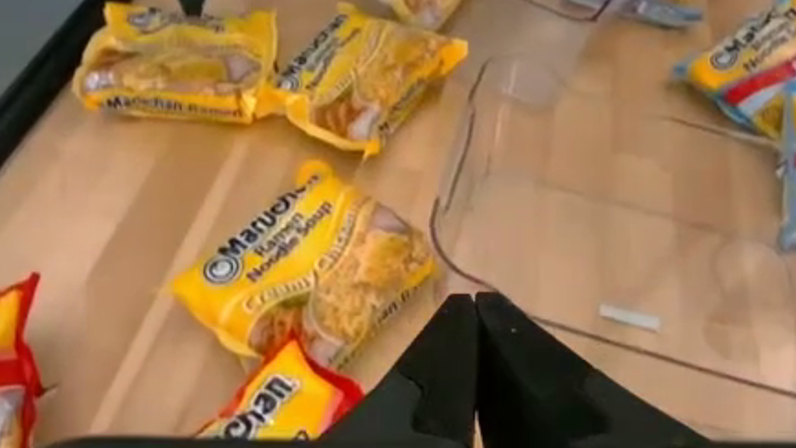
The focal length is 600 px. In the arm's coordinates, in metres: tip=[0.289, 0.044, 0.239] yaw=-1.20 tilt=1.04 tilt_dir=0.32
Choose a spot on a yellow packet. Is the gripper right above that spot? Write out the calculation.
Yellow packet: at (318, 265)
Where the gripper would land: below the image
Gap right in the image ≈ -0.049 m
Gap up in the image ≈ 0.144 m
Image right, in the arm's axes = (cos(yaw), sin(yaw)) = (cos(-1.20), sin(-1.20)) = (0.362, -0.932)
Image up, in the arm's axes = (-sin(yaw), cos(yaw)) = (0.932, 0.362)
Move = gap right × image right + gap up × image up = -0.049 × (0.362, -0.932) + 0.144 × (0.932, 0.362) = (0.116, 0.098) m
Goal = tip + move = (0.289, 0.044) + (0.116, 0.098) = (0.405, 0.142) m
Distance to move = √(0.116² + 0.098²) = 0.152 m
Lined up (within 0.02 m)? 0.152 ≥ 0.02, so no
